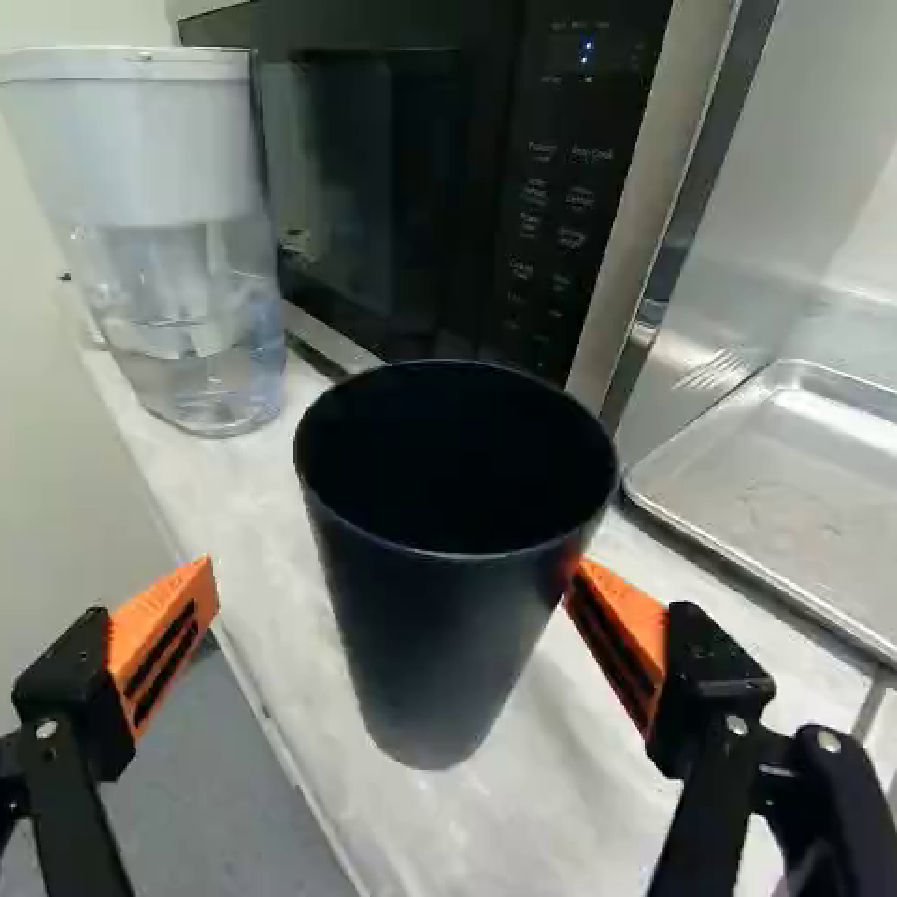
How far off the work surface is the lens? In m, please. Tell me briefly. The camera is at 0.245 m.
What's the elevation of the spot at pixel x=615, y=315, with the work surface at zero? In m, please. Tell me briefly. Its height is 0.161 m.
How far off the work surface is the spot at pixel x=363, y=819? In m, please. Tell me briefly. It's 0.000 m up.
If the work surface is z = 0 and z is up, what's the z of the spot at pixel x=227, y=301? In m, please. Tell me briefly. It's 0.122 m up.
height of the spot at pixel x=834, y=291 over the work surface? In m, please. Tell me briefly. Its height is 0.081 m.
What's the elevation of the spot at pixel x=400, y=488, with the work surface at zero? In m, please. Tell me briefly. It's 0.116 m up.
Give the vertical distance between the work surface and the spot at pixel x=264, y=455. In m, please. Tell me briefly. It's 0.000 m up.
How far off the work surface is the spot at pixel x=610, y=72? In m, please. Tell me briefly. Its height is 0.245 m.
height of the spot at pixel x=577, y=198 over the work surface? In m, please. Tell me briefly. It's 0.203 m up.
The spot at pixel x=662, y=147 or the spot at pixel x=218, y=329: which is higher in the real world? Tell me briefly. It's the spot at pixel x=662, y=147.
